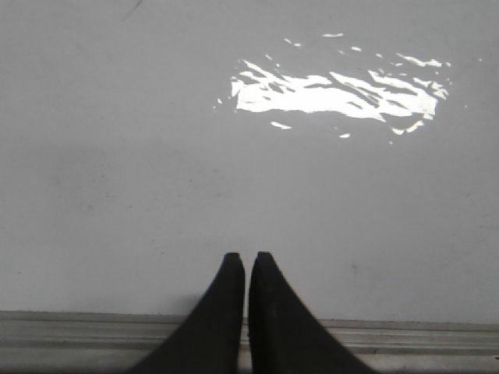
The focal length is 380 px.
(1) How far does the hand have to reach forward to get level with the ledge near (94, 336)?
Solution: Approximately 1.0 cm.
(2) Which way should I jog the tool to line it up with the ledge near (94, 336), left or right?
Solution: Left.
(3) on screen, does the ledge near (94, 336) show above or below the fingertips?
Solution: Below.
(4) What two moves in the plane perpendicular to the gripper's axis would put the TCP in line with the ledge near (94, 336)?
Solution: Left 5.4 cm, down 3.0 cm.
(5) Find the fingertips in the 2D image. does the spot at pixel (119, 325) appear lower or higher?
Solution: Lower.
